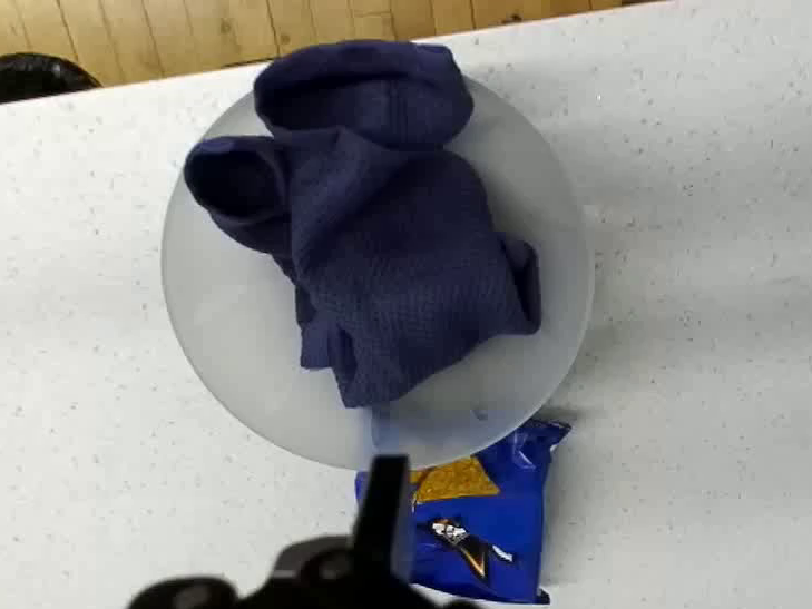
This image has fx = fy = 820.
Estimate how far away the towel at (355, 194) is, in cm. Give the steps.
Physical span ≈ 16.6 cm
Opposite edges: (288, 56), (440, 368)
Span in the image = sqrt((440 - 288)^2 + (368 - 56)^2) = 347 px
Depth = focal length * physical span / span in the image = 820 * 16.6 / 347 = 39.2 cm
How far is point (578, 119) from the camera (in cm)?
43.6
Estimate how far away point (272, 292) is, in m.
0.440
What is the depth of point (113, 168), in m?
0.436
